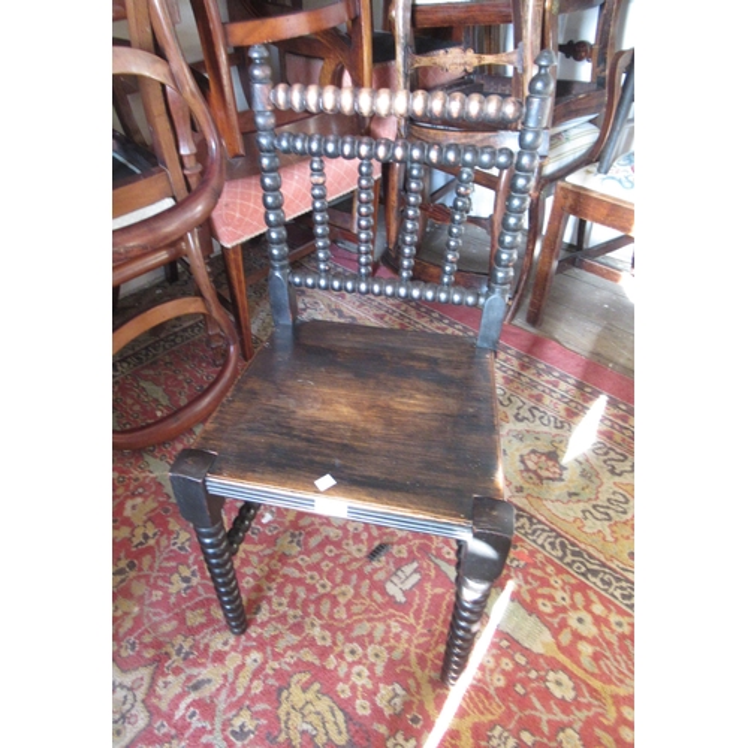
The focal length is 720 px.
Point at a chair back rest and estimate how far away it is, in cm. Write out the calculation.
Pixel: (412, 195)
Edge pixels: (262, 180), (528, 192)
Size in pixels = √((528 − 262)² + (192 − 180)²) = 266 px
Real size ≈ 42.2 cm
Distance = focal length × real size ÷ size in pixels = 720 × 42.2 ÷ 266 = 114.2 cm
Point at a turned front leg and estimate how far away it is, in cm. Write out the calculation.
Pixel: (476, 579)
Edge pixels: (448, 684), (497, 500)
Size in pixels = √((497 − 448)² + (684 − 500)²) = 190 px
Real size ≈ 26.8 cm
Distance = focal length × real size ÷ size in pixels = 720 × 26.8 ÷ 190 = 101.6 cm
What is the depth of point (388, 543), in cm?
152.9
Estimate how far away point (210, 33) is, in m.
1.481
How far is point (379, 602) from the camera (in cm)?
142.3
